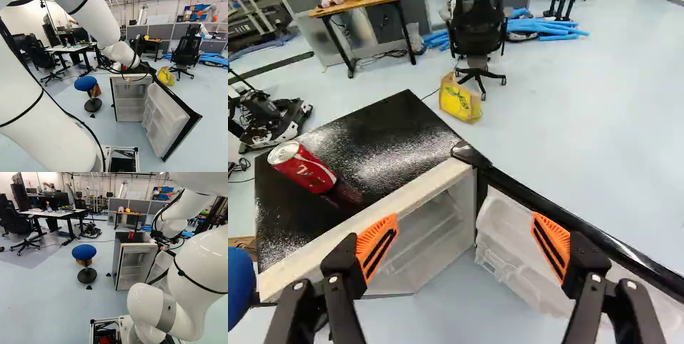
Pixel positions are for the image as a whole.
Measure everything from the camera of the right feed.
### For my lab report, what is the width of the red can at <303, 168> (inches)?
2.3

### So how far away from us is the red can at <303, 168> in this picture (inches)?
11.9

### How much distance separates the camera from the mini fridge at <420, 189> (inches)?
13.7

